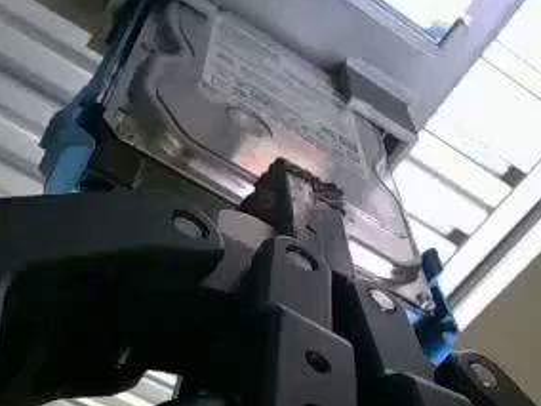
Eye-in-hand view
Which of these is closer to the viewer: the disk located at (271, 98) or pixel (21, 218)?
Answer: pixel (21, 218)
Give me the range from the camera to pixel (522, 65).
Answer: 0.325 m
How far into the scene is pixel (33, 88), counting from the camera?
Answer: 0.326 m
